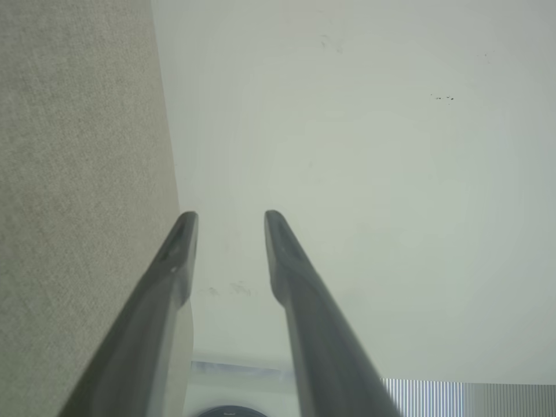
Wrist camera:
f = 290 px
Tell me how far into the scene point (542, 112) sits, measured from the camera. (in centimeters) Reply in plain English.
It's 63.2 centimeters away.

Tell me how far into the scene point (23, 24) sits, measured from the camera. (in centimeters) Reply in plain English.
It's 11.9 centimeters away.

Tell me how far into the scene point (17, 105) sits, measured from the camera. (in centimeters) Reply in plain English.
It's 12.1 centimeters away.

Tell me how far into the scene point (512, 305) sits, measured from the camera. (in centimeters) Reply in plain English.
It's 89.1 centimeters away.

